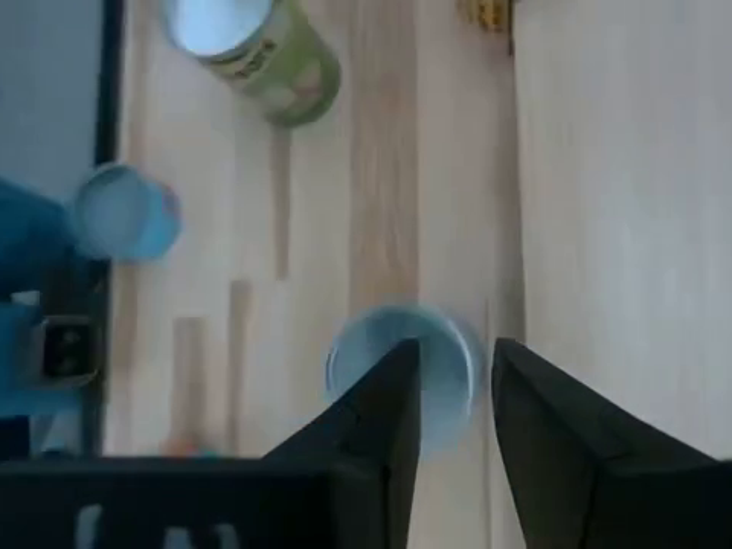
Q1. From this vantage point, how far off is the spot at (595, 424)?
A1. About 6.5 centimetres.

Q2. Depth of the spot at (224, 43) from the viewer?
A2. About 26.1 centimetres.

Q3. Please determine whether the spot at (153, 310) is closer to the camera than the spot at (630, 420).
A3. No.

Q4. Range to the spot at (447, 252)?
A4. About 30.8 centimetres.

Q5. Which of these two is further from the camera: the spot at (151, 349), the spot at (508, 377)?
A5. The spot at (151, 349).

